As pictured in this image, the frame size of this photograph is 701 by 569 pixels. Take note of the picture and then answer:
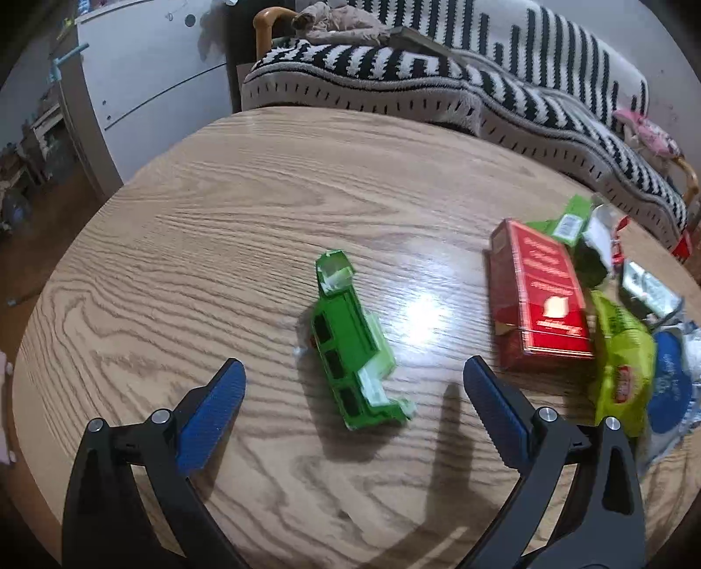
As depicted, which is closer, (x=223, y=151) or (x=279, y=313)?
(x=279, y=313)

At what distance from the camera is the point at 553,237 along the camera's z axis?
15.2cm

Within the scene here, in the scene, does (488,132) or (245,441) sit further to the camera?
(488,132)

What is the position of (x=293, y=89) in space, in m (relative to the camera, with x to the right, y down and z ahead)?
(-0.157, -0.524, 0.576)

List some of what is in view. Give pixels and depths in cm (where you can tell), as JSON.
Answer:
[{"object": "lime-green snack bag", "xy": [622, 363]}, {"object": "red box", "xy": [541, 298], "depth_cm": 11.7}, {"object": "flattened green carton", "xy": [353, 346], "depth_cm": 9.7}, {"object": "wooden table", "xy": [219, 219], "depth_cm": 17.6}, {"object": "white cabinet", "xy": [145, 75]}]

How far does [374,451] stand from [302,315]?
0.246ft

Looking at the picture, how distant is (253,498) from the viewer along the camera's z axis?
3.25 inches

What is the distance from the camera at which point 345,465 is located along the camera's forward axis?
0.313ft

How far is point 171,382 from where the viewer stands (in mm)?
109

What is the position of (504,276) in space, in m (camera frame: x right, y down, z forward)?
(0.086, -0.004, 0.134)

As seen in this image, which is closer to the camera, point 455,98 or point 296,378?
point 296,378

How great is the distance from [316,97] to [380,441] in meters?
0.745

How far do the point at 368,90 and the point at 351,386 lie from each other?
2.235 feet

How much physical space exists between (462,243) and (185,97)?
4.075 ft

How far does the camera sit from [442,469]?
93mm

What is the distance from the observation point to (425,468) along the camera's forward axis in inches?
3.71

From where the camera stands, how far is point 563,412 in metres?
0.104

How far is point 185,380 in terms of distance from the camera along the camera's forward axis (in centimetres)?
11.1
